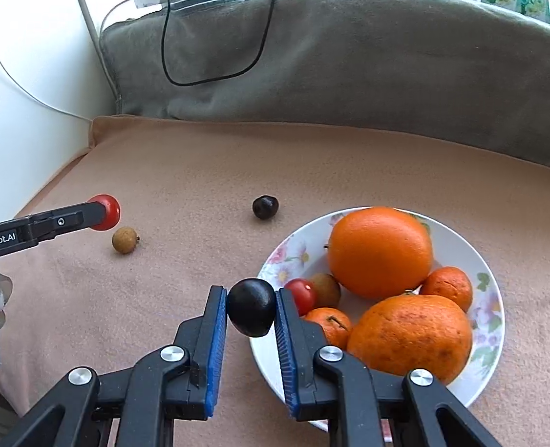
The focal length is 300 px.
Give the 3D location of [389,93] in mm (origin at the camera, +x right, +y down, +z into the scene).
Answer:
(134, -147, 307)

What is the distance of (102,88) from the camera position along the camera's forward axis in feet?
1.540

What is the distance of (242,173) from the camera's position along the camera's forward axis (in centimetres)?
35.3

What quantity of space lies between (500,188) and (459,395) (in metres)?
0.244

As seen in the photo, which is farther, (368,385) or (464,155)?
(464,155)

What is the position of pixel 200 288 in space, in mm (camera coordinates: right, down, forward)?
(-63, 56, 247)

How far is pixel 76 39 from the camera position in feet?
1.245

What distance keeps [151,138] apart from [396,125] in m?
0.374

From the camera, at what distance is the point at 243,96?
0.371 meters

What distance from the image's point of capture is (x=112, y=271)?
27.1 cm

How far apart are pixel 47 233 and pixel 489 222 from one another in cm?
38.1

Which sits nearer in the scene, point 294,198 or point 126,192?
point 294,198

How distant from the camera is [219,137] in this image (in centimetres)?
42.0

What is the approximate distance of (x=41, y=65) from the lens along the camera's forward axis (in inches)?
13.21

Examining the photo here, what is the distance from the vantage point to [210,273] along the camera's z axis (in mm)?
260

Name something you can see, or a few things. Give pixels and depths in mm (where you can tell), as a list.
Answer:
- cherry tomato [301, 295]
- plate [483, 336]: 156 mm

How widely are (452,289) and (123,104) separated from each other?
56.8 cm
